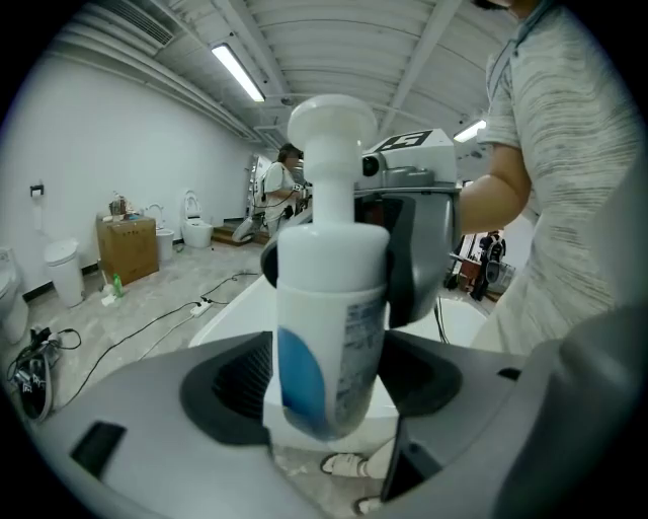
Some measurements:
(1) Is the spot at [373, 181] farther from the camera than the spot at [193, 320], or is it the other way around?
Solution: the spot at [193, 320]
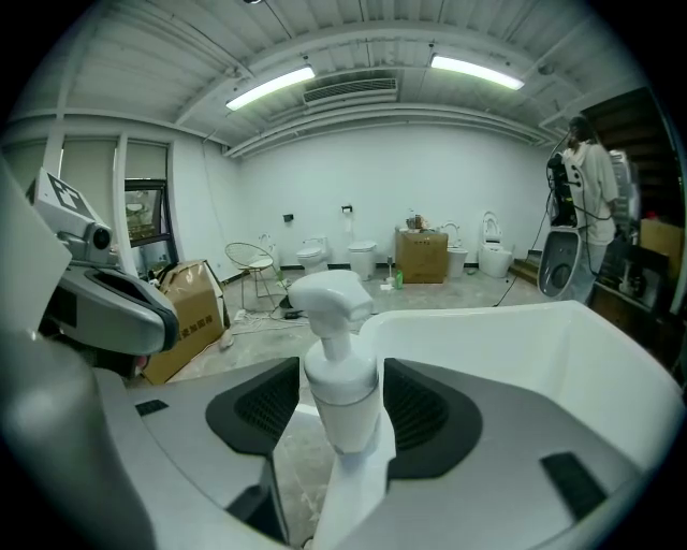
(2) Is the spot at [232, 217] farther from the camera than the spot at [283, 301], or is it the other way around?
Solution: the spot at [232, 217]
